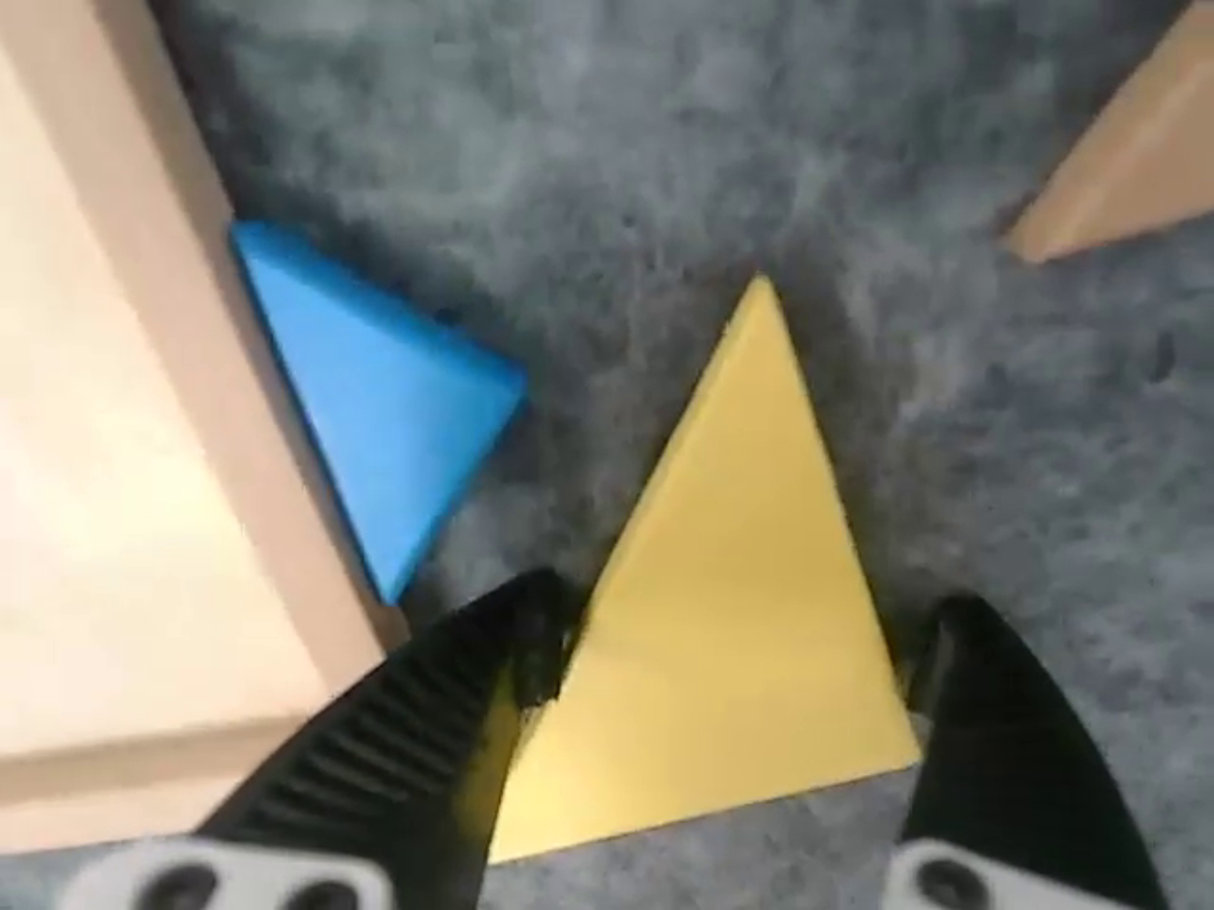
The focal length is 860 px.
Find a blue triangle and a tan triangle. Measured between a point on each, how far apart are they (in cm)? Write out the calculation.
Blue triangle: pixel (403, 399), depth: about 10.5 cm
Tan triangle: pixel (1135, 175), depth: about 8.8 cm
Offset in the image plane: about 8.1 cm
Depth offset = 10.5 - 8.8 = 1.7 cm
Straight-line distance = sqrt(offset in the image plane^2 + depth offset^2) = sqrt(8.1^2 + 1.7^2) = 8.3 cm
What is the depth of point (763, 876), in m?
0.147
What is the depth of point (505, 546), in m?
0.124
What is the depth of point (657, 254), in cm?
10.4
